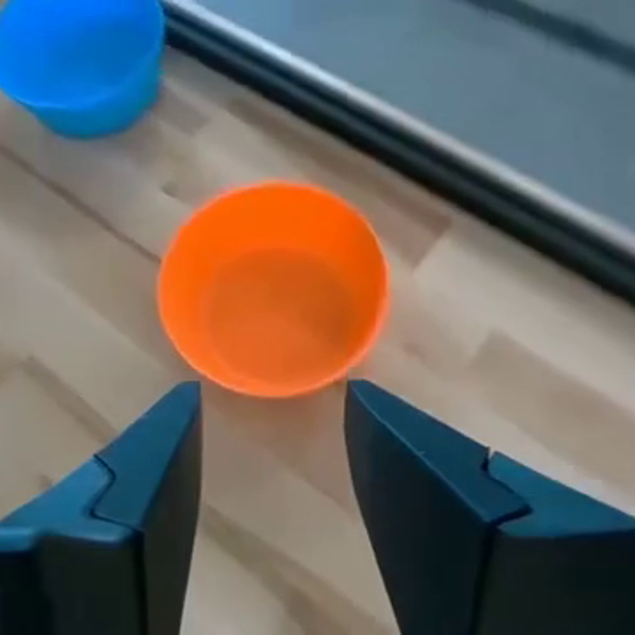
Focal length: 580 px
The blue mini bowl seen at (76, 64) is the target. Which way does the orange mini bowl seen at (272, 316) have to move in the image to reach it, right or left?

left

Tell me if the blue mini bowl seen at (76, 64) is up or down from the orange mini bowl seen at (272, 316) in this photo.

up

Moving forward 140 mm, would the gripper's fingertips stop short of the orange mini bowl seen at (272, 316)? (yes/no)

yes

